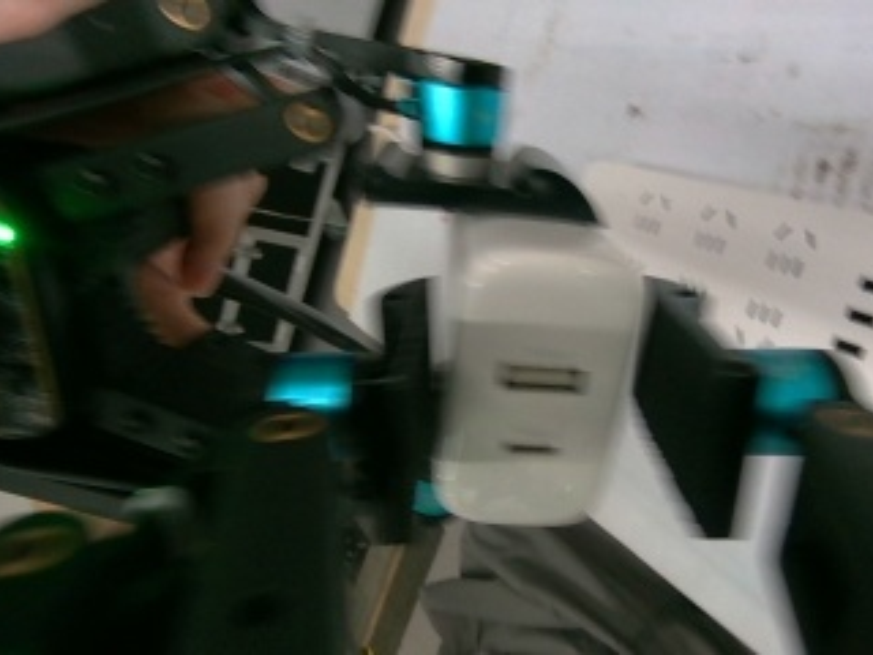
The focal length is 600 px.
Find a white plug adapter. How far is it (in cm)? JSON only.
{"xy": [538, 298], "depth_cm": 9.2}
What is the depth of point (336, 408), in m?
0.088
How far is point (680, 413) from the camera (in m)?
0.092
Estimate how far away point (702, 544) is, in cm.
32.5
